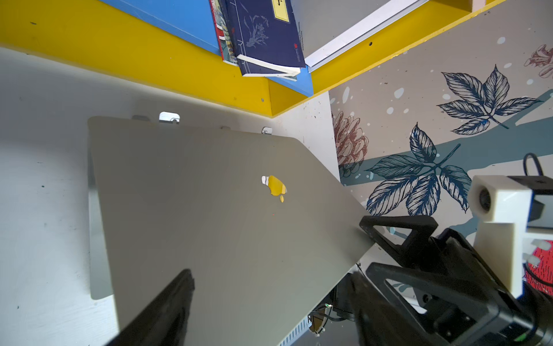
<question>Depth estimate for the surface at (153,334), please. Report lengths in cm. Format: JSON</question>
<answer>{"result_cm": 6.3}</answer>
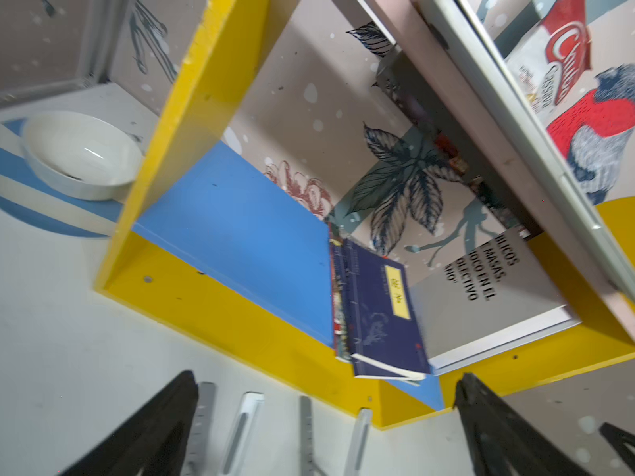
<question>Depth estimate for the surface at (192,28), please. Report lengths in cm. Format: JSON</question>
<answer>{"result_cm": 50.3}</answer>
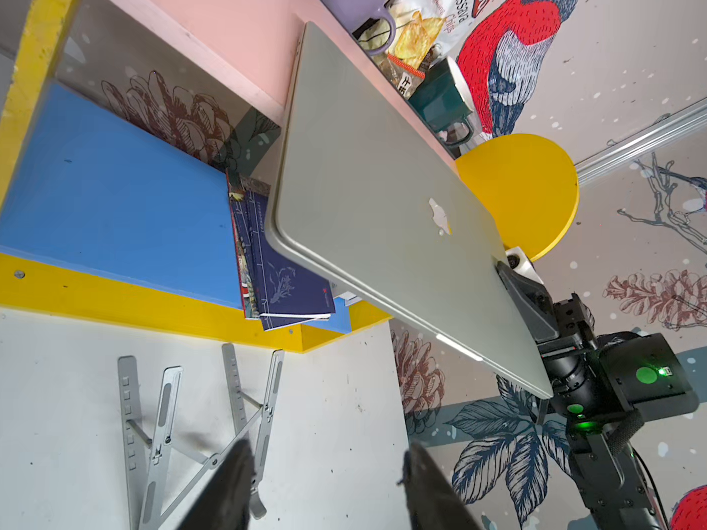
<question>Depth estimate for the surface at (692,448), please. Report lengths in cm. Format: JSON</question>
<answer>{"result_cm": 62.9}</answer>
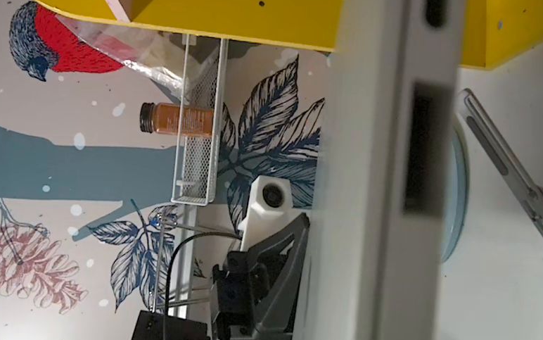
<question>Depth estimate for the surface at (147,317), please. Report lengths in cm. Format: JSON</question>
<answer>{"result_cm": 41.2}</answer>
